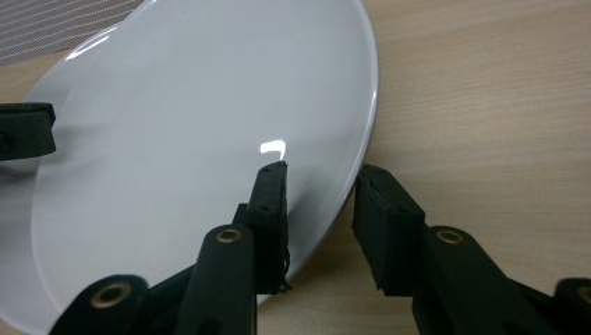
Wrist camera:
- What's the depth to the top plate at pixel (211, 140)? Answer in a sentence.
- The estimated depth of the top plate at pixel (211, 140) from the camera is 6.5 in.
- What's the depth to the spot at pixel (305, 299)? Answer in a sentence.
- The estimated depth of the spot at pixel (305, 299) from the camera is 5.3 in.
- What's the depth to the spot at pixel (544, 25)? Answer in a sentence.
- The estimated depth of the spot at pixel (544, 25) from the camera is 5.8 in.
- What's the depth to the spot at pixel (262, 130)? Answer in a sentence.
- The estimated depth of the spot at pixel (262, 130) from the camera is 5.9 in.
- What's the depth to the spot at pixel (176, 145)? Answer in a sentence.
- The estimated depth of the spot at pixel (176, 145) from the camera is 6.8 in.
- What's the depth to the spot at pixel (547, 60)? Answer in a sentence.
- The estimated depth of the spot at pixel (547, 60) from the camera is 5.6 in.
